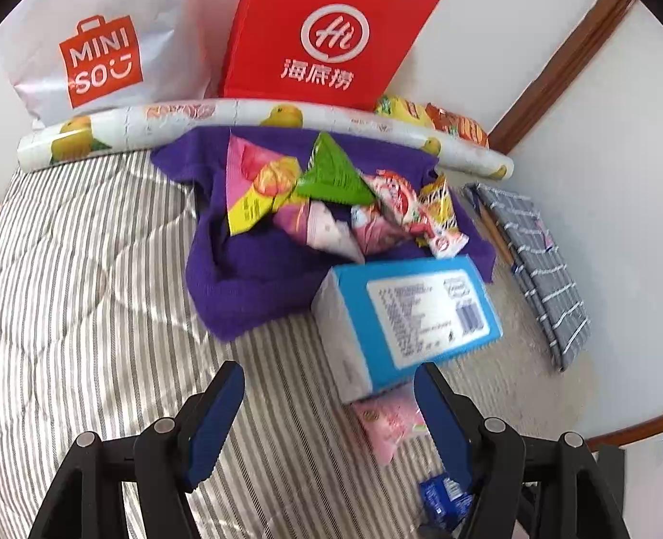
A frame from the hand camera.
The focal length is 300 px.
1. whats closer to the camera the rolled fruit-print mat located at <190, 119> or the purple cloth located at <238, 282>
The purple cloth
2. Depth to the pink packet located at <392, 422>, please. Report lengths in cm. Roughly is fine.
20 centimeters
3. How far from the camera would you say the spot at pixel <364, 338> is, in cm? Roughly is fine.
18 centimeters
